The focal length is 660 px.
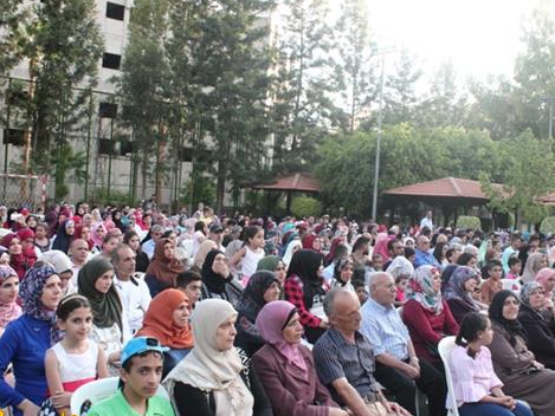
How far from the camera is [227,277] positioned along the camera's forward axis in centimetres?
523

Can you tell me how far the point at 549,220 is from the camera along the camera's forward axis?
64.1 ft

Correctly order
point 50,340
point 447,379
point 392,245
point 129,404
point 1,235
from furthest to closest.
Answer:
point 392,245 > point 1,235 > point 447,379 > point 50,340 > point 129,404

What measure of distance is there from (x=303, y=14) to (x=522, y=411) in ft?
92.9

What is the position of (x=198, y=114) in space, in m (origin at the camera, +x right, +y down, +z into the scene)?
(-3.06, -3.66, 25.92)

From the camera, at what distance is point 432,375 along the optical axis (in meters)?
4.70

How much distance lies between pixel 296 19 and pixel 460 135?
31.1 feet

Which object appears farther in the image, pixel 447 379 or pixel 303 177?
pixel 303 177

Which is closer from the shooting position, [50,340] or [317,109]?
[50,340]

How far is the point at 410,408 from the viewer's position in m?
4.37

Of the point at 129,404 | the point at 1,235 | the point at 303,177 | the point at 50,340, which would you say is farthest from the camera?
the point at 303,177

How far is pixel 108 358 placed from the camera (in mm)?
3765

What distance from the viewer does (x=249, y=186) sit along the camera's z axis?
27098 mm

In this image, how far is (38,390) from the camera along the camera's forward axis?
11.0ft

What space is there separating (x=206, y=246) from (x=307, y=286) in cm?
178

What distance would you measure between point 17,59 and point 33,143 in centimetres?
331

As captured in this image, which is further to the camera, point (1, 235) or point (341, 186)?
point (341, 186)

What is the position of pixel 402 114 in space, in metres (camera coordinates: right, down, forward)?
(7.17, -5.38, 37.24)

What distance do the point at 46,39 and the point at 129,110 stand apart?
533 cm

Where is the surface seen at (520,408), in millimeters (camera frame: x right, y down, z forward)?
(1537, 1272, 4049)

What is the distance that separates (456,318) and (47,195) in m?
21.7

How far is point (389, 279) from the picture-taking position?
4676 millimetres

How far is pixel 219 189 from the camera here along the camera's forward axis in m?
27.5
